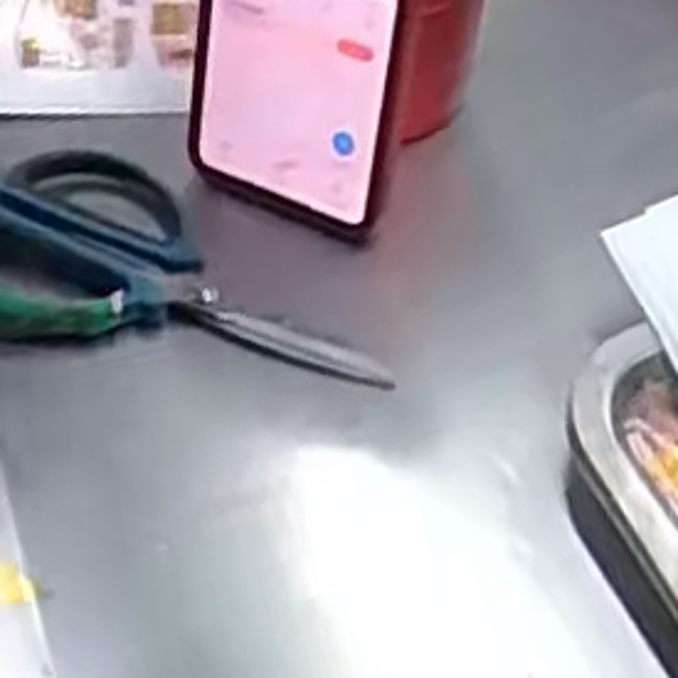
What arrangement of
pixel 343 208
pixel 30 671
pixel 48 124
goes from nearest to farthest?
1. pixel 30 671
2. pixel 343 208
3. pixel 48 124

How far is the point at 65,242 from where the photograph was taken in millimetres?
532

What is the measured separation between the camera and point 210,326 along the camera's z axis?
1.648 ft

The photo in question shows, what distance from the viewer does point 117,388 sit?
49.2 cm

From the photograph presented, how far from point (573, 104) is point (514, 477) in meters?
0.216

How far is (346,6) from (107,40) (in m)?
0.175

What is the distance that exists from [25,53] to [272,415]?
0.239 metres

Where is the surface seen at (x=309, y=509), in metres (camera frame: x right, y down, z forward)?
(-0.009, 0.050, 0.453)

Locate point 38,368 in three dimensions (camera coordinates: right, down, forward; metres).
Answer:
(-0.100, 0.010, 0.499)

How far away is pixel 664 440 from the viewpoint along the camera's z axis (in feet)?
1.557

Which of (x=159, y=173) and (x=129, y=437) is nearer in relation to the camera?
(x=129, y=437)

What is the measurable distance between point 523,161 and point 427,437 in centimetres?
16.0

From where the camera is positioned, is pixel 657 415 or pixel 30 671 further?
pixel 657 415

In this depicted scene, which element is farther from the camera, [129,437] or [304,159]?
[304,159]

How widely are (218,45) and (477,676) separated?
0.799ft

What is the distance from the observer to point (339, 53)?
1.659 feet

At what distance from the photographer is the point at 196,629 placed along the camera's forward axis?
425 mm

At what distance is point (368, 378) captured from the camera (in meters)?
0.493

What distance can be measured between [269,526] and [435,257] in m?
0.139

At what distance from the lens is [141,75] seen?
61.7 centimetres

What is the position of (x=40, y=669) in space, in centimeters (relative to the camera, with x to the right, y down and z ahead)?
(-8.2, 9.0, 41.7)

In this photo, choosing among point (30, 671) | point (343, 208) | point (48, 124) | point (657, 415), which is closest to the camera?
point (30, 671)

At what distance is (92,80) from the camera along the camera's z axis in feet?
2.001
